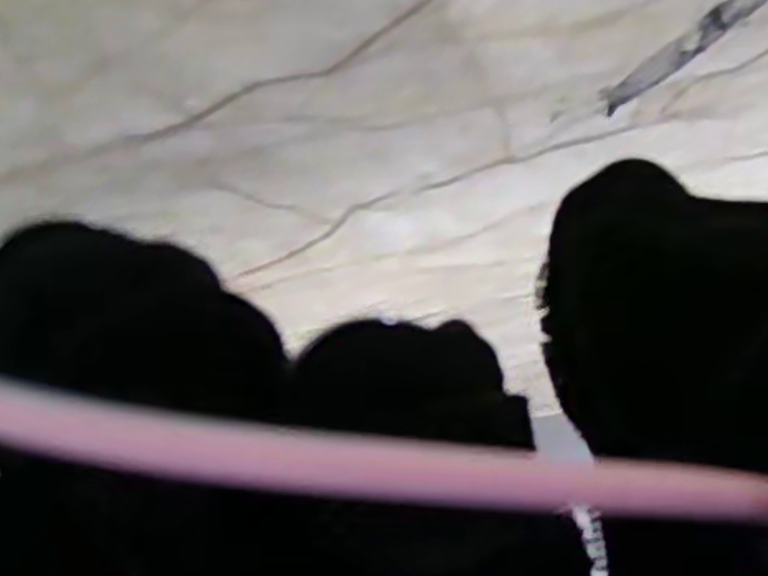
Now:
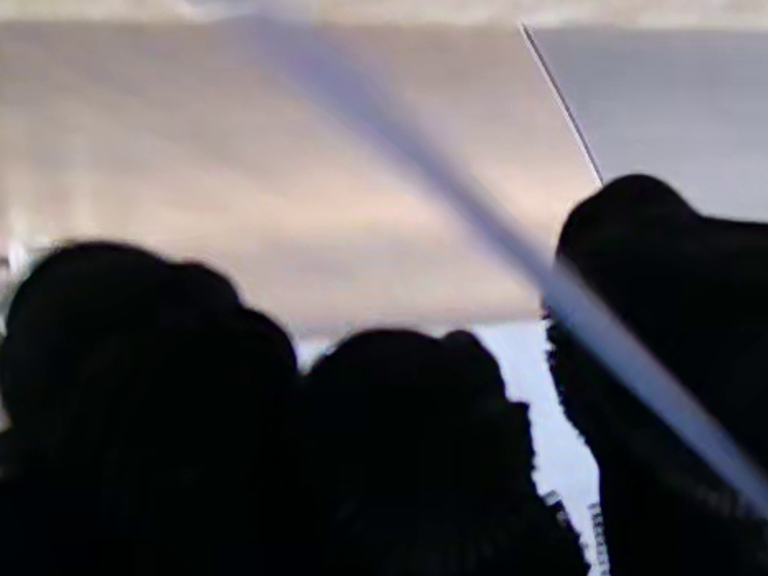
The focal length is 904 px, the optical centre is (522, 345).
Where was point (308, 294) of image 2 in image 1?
out of view
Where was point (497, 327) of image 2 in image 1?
out of view
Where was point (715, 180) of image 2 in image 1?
hidden
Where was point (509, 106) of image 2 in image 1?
hidden
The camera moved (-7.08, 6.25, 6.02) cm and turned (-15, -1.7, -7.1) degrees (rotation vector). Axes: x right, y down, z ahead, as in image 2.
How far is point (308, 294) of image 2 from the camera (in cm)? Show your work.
Match in image 1: out of view, so can't triangulate
Estimated depth ≈ 39.9 cm
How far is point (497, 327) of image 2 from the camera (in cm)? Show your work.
Match in image 1: out of view, so can't triangulate
Estimated depth ≈ 43.0 cm
